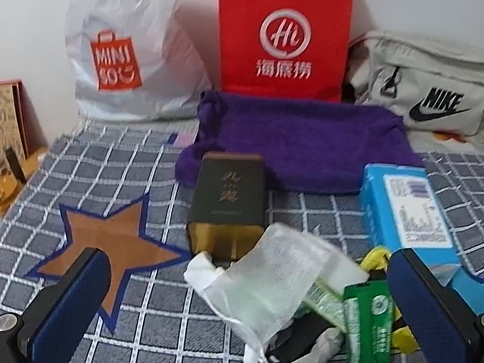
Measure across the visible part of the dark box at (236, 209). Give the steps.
True size ≈ 7.8 cm
Edges: (190, 205), (266, 212)
Size in the image = sqrt((266 - 190)^2 + (212 - 205)^2) = 76 px
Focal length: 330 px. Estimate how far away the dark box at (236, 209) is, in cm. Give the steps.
Distance from the camera = focal length * true size / size in the image = 330 * 7.8 / 76 = 33.9 cm
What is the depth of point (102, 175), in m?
0.458
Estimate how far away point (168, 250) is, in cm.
36.0
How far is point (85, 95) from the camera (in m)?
0.547
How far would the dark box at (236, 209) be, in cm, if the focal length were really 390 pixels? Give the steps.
Distance from the camera = focal length * true size / size in the image = 390 * 7.8 / 76 = 40.0 cm
